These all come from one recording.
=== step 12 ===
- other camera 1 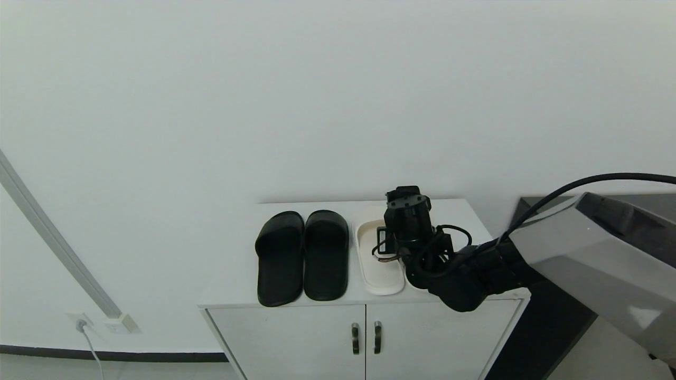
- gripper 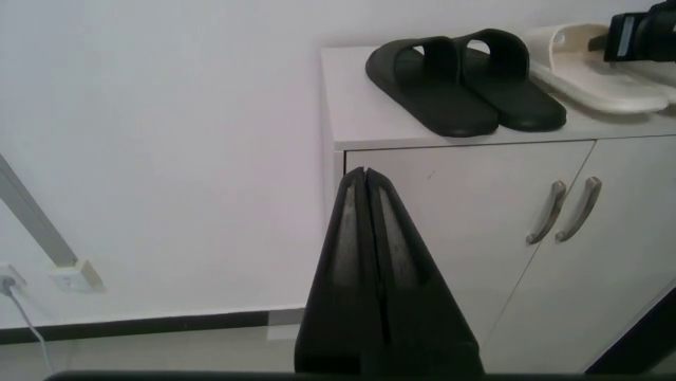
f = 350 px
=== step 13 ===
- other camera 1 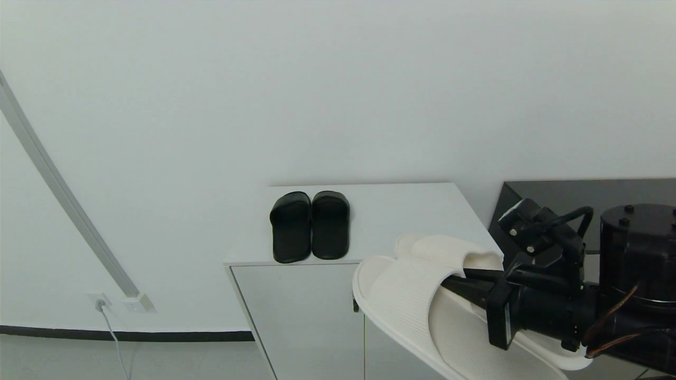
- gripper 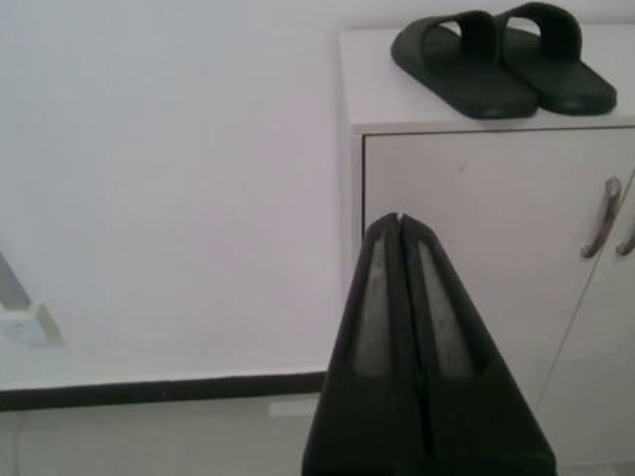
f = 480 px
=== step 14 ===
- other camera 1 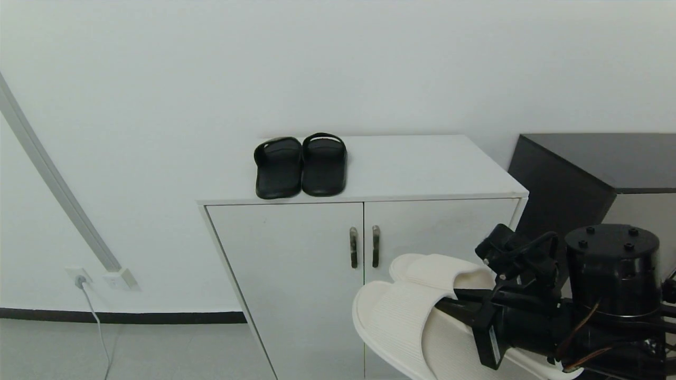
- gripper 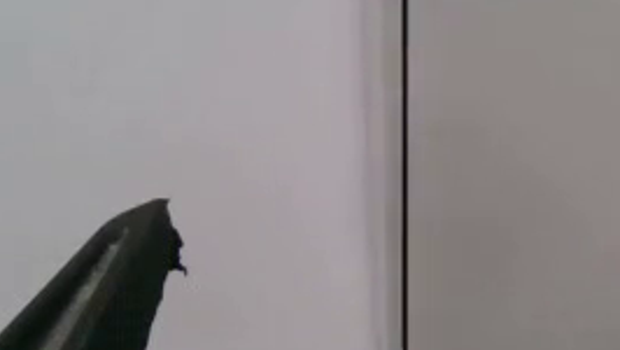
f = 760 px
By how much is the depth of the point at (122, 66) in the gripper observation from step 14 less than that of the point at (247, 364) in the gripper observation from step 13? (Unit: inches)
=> 10.2 in.
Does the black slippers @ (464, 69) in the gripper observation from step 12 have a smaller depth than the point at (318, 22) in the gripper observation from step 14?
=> Yes.
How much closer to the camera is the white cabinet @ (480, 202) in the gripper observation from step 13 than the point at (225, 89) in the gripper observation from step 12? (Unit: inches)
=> 4.9 in.
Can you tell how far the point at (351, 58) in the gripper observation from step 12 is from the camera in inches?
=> Approximately 17.1 in.
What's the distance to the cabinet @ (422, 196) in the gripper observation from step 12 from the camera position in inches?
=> Approximately 12.6 in.
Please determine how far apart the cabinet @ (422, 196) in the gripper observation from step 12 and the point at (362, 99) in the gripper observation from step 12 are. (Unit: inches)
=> Approximately 4.3 in.
